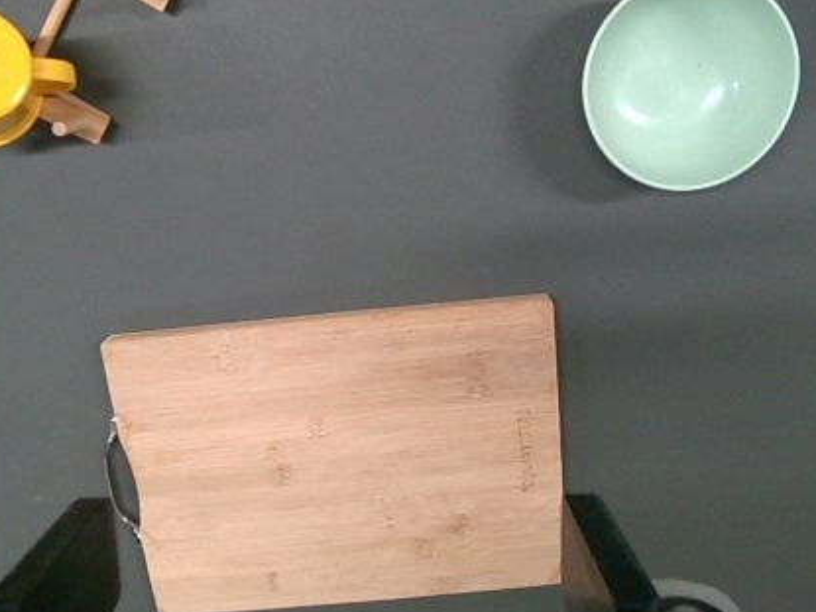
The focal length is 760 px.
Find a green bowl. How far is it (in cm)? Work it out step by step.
Position in the image: (691, 65)
Endpoints: (617, 5), (764, 153)
Size in the image = √((764 - 617)² + (153 - 5)²) = 209 px
True size ≈ 13.4 cm
Depth = focal length · true size / size in the image = 760 · 13.4 / 209 = 48.7 cm
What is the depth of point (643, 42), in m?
0.503
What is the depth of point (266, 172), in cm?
53.8
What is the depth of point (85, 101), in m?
0.525
